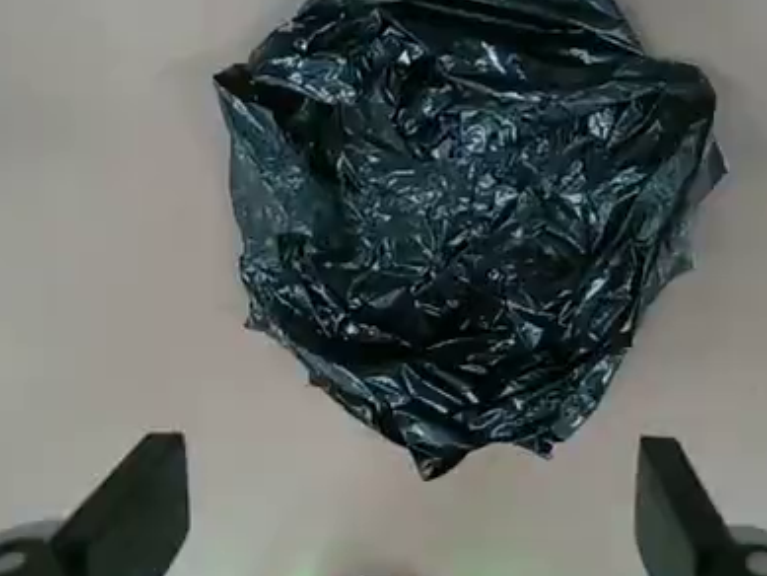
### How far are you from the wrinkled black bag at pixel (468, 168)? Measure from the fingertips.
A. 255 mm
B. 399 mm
B. 399 mm

